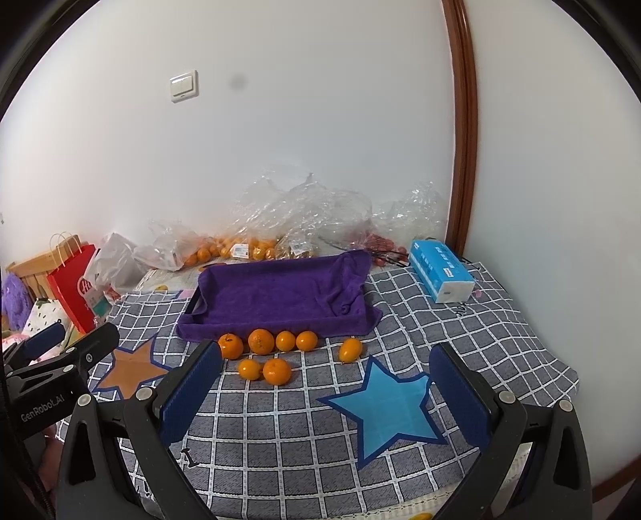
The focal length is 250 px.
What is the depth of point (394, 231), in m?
0.64
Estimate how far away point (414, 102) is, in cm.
54.0
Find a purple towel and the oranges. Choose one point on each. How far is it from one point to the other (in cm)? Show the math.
Purple towel: at (281, 296), depth ≈ 49.9 cm
Oranges: at (261, 341), depth ≈ 36.2 cm
Gap in the image plane ≈ 5.8 cm
Depth gap = 49.9 − 36.2 = 13.7 cm
Distance = √(gap in the image plane² + depth gap²) = √(5.8² + 13.7²) = 14.9 cm
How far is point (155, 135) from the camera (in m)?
0.52
